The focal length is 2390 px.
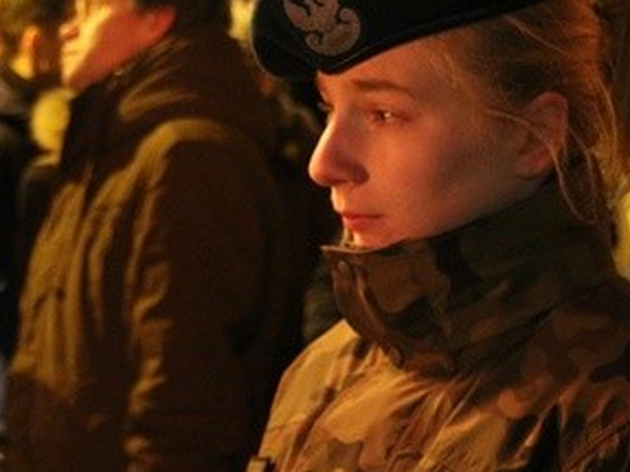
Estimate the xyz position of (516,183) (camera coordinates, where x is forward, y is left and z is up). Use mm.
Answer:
(2391, -202, 53)

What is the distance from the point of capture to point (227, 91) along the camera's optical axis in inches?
190

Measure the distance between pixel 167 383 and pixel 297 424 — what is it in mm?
1911

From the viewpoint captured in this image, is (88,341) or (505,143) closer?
(505,143)

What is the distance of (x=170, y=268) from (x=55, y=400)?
1.17 feet

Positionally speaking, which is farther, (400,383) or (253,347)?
(253,347)

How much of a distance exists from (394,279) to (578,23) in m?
0.33

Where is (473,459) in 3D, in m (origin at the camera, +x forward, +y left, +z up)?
(2.26, -0.15, -0.21)

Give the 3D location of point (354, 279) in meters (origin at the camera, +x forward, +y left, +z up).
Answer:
(2.42, -0.04, -0.04)

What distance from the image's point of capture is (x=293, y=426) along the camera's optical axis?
2555 millimetres

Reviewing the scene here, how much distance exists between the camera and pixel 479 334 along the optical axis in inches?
91.9

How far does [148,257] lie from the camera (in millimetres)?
4539

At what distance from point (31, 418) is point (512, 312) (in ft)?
8.18

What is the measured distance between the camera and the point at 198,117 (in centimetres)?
473

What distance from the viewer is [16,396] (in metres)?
4.76

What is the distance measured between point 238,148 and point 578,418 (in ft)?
8.36

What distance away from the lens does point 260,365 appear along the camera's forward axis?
4.66m

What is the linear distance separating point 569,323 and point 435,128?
23 cm

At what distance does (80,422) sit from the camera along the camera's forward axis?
457 cm

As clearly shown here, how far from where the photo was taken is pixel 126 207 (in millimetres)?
4603

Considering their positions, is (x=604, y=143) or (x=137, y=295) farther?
(x=137, y=295)
